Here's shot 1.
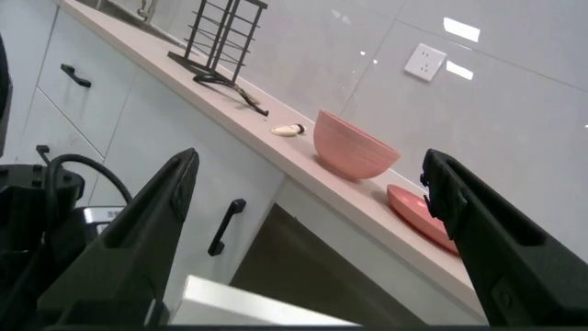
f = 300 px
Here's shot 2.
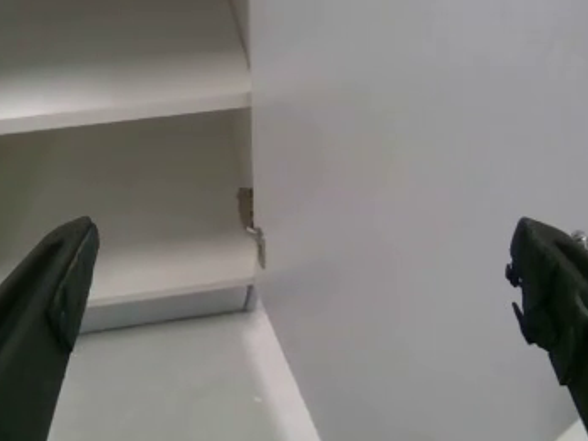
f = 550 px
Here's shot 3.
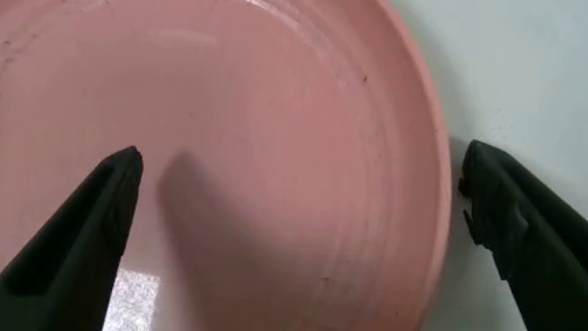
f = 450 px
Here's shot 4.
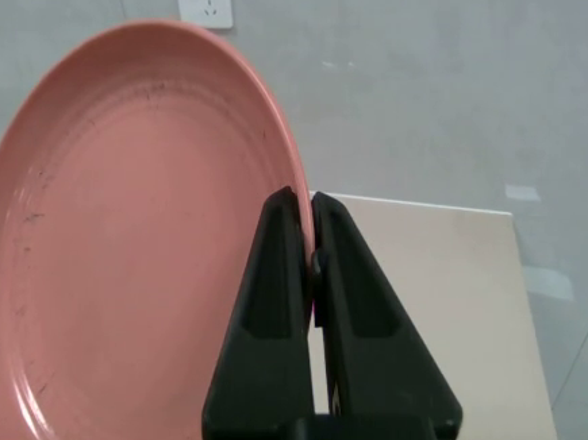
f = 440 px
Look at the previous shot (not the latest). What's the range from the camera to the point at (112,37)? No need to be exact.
Looks like 14 centimetres.
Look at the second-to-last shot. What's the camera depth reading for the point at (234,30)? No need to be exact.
Approximately 14 centimetres.
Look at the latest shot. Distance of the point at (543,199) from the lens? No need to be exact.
Maybe 65 centimetres.
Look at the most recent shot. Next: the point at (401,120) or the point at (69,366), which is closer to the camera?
The point at (69,366), by the look of it.
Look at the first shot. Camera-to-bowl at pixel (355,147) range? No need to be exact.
Approximately 41 centimetres.
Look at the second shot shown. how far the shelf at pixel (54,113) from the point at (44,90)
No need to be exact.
Close to 3 centimetres.
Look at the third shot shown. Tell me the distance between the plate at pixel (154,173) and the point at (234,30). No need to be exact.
Just about 5 centimetres.
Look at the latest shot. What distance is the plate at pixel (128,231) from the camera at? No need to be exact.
17 centimetres.
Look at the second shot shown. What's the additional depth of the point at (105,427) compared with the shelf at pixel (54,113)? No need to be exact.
Close to 20 centimetres.
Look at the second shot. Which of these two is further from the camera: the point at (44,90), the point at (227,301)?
The point at (227,301), I'd say.
